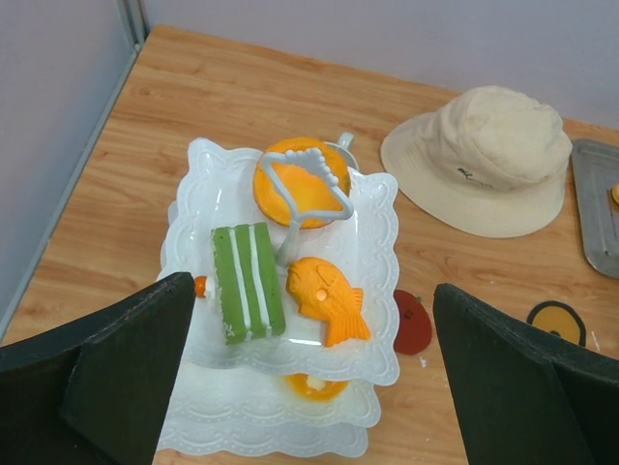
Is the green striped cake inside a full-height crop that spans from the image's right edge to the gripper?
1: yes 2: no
2: no

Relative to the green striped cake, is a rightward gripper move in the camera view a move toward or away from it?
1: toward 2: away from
2: away from

